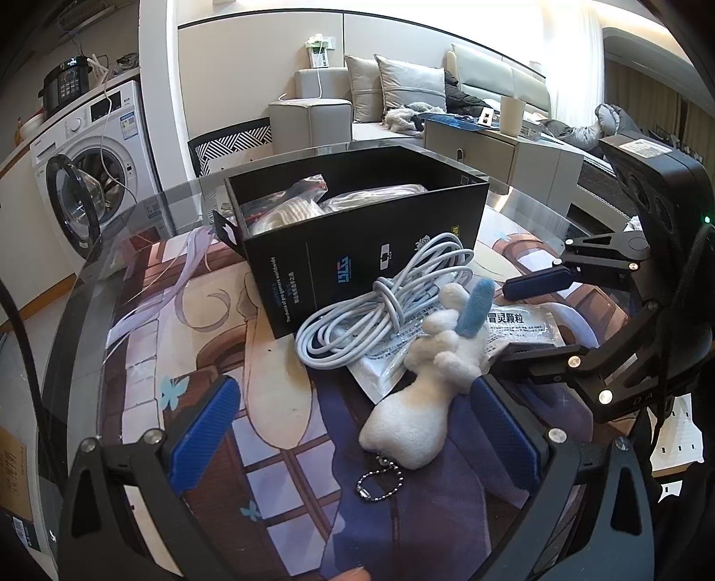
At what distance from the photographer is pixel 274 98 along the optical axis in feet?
4.272

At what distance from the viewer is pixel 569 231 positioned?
290mm

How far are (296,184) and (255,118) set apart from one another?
1.598m

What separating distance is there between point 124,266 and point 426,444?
13.74 inches

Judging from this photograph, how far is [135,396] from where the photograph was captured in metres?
0.130

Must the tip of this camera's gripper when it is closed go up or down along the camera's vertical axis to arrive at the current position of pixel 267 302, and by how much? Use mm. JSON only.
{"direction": "up", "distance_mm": 32}

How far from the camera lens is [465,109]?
1370 mm

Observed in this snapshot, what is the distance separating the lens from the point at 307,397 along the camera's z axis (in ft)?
0.464

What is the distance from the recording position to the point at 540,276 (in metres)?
0.164

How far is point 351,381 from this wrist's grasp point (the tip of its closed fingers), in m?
0.022

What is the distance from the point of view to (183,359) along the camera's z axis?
0.155 meters

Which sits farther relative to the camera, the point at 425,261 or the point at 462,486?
the point at 425,261

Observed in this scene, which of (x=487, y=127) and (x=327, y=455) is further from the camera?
(x=487, y=127)

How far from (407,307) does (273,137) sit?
167.0cm

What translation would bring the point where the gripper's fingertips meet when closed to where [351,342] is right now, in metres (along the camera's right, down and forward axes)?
(-0.002, -0.011, 0.013)

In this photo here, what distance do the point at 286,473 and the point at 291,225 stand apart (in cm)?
12.0

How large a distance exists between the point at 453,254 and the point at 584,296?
15.7cm

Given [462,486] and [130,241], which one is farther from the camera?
[130,241]

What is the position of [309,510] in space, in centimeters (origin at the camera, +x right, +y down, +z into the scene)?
(-2.1, 9.7, 9.6)

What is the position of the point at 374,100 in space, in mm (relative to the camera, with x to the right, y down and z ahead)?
(111, -1140, 1292)

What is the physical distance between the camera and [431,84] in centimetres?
121.2

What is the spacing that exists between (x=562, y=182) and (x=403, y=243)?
119.9 cm

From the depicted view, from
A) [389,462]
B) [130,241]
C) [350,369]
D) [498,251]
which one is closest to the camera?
[389,462]

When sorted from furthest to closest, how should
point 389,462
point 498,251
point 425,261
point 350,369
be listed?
point 498,251, point 425,261, point 350,369, point 389,462

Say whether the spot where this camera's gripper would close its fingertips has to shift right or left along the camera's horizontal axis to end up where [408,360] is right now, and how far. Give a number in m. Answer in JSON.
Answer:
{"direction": "right", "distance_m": 0.027}

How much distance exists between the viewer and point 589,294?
19.5 cm

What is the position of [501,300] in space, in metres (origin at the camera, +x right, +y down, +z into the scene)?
(0.113, 0.003, 0.191)
